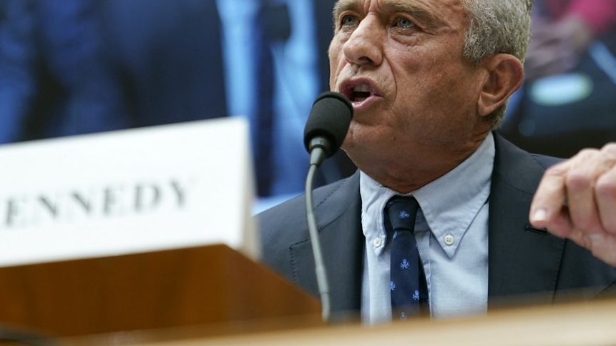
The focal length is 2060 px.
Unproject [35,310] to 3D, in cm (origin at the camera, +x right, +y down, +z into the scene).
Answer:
(-25, 13, 187)

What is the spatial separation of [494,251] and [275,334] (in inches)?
93.6

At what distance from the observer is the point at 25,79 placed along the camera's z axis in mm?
8405

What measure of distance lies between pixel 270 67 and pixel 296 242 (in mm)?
4026

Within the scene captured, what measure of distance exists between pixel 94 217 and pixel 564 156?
17.4ft

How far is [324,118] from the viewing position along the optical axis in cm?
294

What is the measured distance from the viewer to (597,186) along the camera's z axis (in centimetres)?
253

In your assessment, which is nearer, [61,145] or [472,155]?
[61,145]

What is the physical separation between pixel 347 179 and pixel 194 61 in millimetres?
3858

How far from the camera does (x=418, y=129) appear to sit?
13.4 feet

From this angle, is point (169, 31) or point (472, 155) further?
point (169, 31)

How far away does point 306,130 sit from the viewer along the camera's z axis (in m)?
2.95

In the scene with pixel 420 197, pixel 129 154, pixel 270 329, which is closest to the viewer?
pixel 270 329

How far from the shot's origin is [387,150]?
158 inches

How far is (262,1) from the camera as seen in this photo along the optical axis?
8.05 metres

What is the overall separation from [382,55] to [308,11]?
12.4 feet

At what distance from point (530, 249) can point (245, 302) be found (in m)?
1.80

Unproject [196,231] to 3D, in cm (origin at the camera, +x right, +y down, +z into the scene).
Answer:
(-10, 5, 184)

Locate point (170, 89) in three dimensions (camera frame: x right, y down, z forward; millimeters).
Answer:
(-549, -333, 8206)

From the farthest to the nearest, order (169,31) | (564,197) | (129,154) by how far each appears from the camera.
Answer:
(169,31)
(564,197)
(129,154)

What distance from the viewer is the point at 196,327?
1.80 meters

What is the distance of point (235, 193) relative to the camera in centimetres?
188

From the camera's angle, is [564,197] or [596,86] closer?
[564,197]
